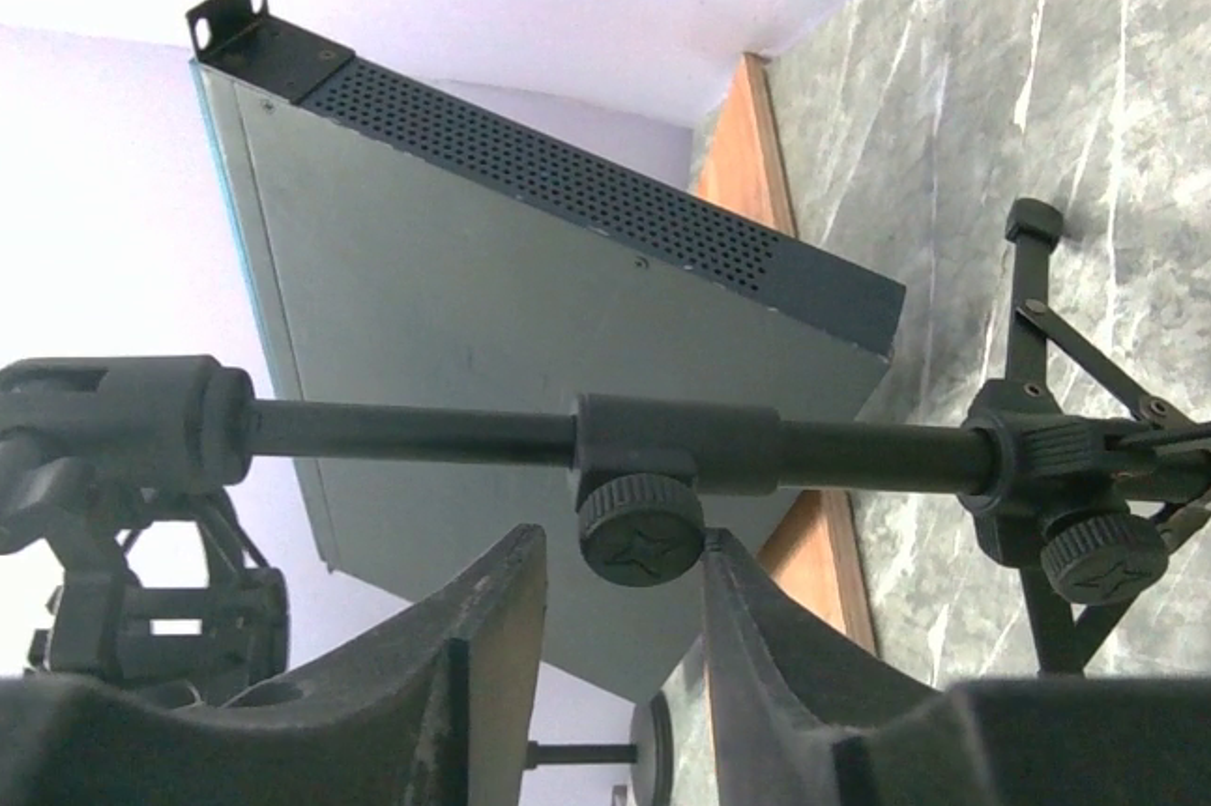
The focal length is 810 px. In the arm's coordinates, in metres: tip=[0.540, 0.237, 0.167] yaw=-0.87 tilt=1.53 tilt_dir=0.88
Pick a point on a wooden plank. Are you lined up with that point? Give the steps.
Wooden plank: at (811, 546)
Going straight down, the gripper lands at: (621, 537)
Error right in the image ≈ -0.210 m (as if seen from straight overhead; perspective puts the point's pixel right of the landing spot)
Error up in the image ≈ 0.091 m
Image right, in the arm's axes = (cos(yaw), sin(yaw)) = (cos(-0.87), sin(-0.87)) = (0.645, -0.764)
Image up, in the arm's axes = (-sin(yaw), cos(yaw)) = (0.764, 0.645)
Move = error right × image right + error up × image up = -0.210 × (0.645, -0.764) + 0.091 × (0.764, 0.645) = (-0.066, 0.219) m
New position = tip + move = (0.540, 0.237) + (-0.066, 0.219) = (0.474, 0.456) m
Distance to move = √((-0.066)² + 0.219²) = 0.229 m
Lined up (within 0.02 m)? 0.229 ≥ 0.02, so no
